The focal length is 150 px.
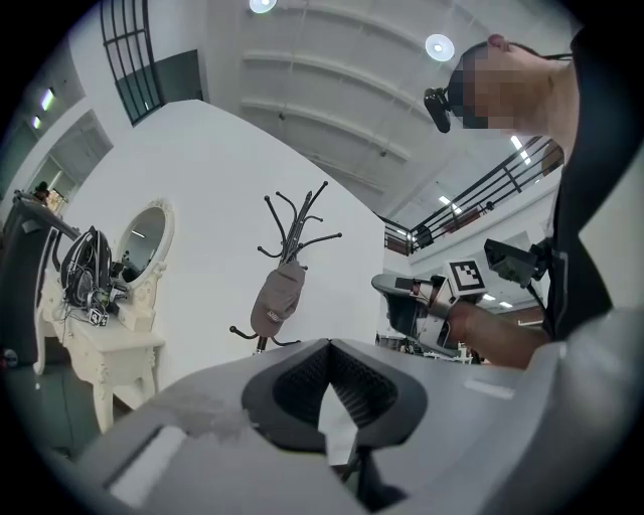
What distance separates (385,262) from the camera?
296.9cm

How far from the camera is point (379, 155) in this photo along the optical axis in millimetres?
4023

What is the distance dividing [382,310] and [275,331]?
12.922 ft

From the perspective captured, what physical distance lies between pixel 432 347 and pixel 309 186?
4.277 feet

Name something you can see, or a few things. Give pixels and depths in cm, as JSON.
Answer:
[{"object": "cap", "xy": [280, 299], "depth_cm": 43.7}]

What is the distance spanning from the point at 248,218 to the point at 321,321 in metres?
0.835

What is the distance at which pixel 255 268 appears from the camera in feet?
2.892

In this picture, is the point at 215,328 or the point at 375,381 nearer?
the point at 375,381

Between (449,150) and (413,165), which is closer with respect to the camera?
(449,150)

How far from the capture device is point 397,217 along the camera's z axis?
5589mm

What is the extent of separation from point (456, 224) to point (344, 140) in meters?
3.987

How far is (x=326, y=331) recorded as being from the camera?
0.851 metres

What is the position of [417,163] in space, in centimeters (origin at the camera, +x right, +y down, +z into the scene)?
(287.1, -297.0, 379.4)

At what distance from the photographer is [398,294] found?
0.823 ft

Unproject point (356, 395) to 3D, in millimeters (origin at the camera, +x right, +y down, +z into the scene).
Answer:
(20, 82, 72)

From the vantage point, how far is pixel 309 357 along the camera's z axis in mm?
83

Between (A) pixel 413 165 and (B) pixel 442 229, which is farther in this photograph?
(A) pixel 413 165

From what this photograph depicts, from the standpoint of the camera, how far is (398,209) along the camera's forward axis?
481.0cm
